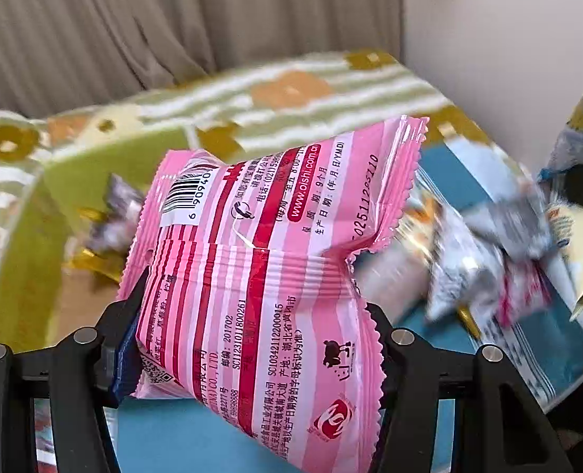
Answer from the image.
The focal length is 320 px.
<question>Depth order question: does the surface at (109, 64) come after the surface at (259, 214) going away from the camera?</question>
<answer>yes</answer>
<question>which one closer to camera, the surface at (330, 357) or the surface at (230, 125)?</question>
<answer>the surface at (330, 357)</answer>
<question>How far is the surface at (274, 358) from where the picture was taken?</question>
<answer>approx. 75 millimetres</answer>
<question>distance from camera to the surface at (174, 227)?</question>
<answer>approx. 93 millimetres</answer>
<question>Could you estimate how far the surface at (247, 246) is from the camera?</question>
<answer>approx. 82 millimetres</answer>
